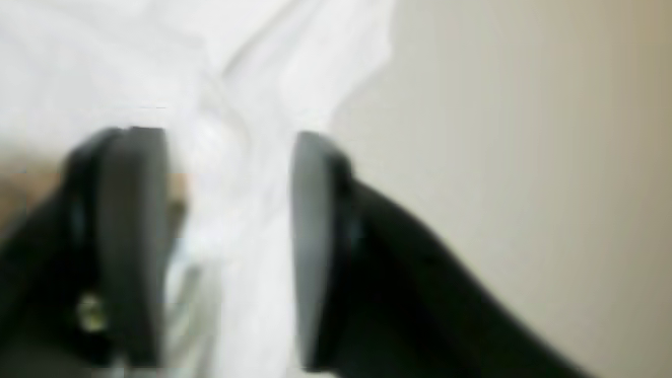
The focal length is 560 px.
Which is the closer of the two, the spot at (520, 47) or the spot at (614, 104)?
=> The spot at (520, 47)
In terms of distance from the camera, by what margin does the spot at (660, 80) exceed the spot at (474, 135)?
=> 10.9 cm
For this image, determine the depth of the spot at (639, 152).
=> 36.9 cm
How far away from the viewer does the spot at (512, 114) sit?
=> 30.2 cm
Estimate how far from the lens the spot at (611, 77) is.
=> 35.9 cm
